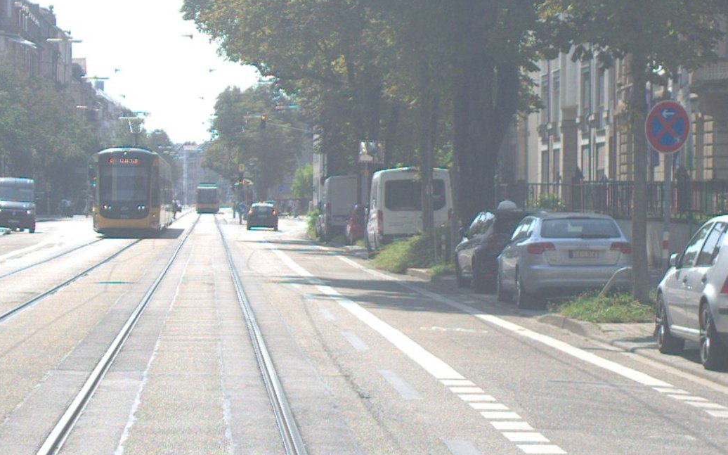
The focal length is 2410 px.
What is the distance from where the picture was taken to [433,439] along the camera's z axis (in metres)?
15.1

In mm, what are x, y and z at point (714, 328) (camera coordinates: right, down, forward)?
(3351, 960, 23232)

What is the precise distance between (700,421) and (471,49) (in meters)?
33.1

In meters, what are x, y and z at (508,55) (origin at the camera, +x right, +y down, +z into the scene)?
(2.88, -3.41, 48.21)

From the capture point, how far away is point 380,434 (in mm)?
15461

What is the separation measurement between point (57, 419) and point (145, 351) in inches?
289

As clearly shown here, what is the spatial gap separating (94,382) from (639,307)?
1229 cm

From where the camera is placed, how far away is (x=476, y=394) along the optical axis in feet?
61.1

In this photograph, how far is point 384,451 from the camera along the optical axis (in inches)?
568

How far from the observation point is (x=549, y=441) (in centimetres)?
1513

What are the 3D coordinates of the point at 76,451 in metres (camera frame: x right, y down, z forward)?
(-1.69, 1.31, 14.07)

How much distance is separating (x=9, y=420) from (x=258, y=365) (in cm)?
580

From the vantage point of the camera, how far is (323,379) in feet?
64.4

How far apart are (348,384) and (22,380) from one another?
260 cm

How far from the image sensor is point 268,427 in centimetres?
1562

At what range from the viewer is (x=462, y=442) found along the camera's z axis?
15.1 metres

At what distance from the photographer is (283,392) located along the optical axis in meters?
18.4

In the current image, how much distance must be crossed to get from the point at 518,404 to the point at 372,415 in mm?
1644
